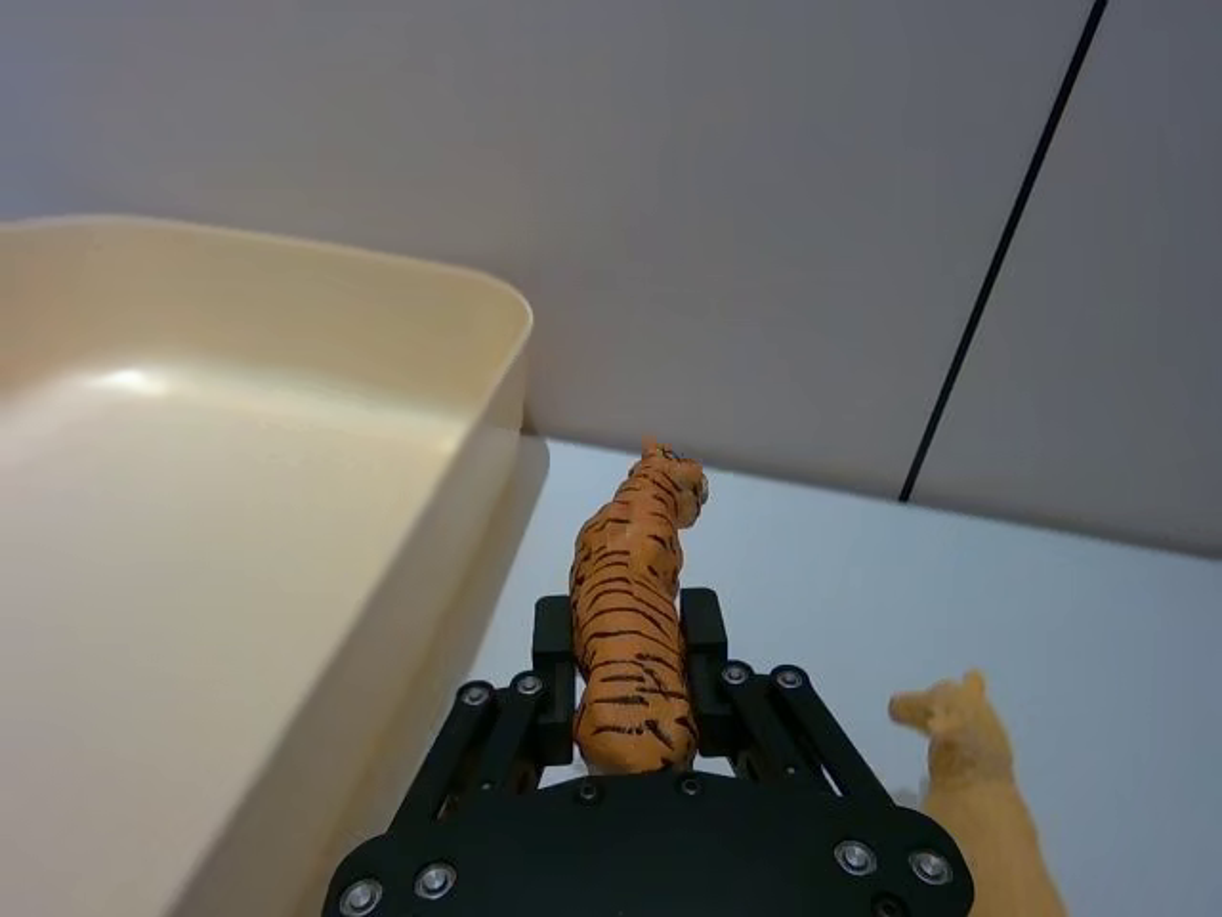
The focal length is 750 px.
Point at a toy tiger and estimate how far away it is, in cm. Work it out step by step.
Location: (631, 574)
Endpoints: (572, 606), (679, 610)
Apparent size = sqrt((679 - 572)**2 + (610 - 606)**2) = 107 px
Physical size ~ 2.3 cm
Depth = focal length * physical size / apparent size = 750 * 2.3 / 107 = 16.1 cm
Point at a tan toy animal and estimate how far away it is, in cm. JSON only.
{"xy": [974, 782], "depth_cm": 18.2}
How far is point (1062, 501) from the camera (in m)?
0.353
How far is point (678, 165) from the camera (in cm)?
29.7
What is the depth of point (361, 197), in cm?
32.9
